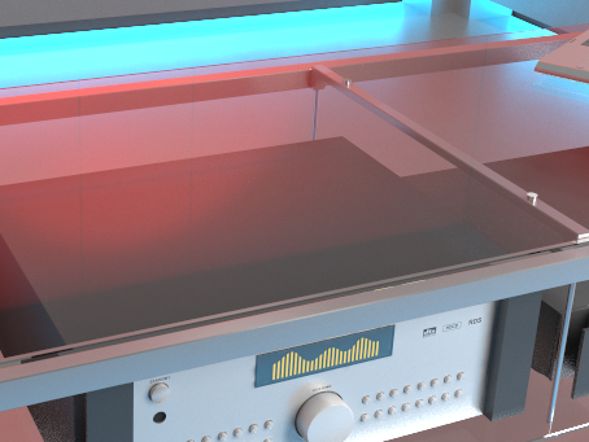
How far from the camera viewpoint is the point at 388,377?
103cm

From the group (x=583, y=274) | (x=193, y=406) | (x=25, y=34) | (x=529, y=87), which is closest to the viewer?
(x=193, y=406)

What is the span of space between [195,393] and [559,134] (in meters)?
0.53

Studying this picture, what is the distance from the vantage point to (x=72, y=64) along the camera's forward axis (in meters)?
3.50

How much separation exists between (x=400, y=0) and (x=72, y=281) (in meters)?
3.64

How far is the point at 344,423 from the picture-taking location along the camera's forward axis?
39.5 inches

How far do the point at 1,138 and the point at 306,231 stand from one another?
353mm

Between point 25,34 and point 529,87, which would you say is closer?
point 529,87

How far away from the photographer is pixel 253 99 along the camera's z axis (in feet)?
4.25

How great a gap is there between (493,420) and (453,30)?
3100 millimetres

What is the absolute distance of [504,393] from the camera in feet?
3.59

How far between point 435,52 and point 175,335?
748 mm

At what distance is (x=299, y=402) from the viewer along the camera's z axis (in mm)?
996

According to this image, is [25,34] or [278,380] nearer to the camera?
[278,380]

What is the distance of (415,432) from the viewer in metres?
1.08

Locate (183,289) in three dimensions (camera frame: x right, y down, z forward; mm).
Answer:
(-86, 53, 897)

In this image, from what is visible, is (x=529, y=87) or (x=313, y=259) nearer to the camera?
(x=313, y=259)

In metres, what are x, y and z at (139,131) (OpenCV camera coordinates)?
(-0.16, -0.09, 1.19)

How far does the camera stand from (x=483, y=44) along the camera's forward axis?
153 cm

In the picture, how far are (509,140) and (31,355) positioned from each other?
2.02 feet

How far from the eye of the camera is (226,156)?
1.14 meters

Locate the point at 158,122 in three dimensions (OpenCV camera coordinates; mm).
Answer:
(-144, -105, 1215)

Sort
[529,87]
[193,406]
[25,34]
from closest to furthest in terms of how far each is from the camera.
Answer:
1. [193,406]
2. [529,87]
3. [25,34]
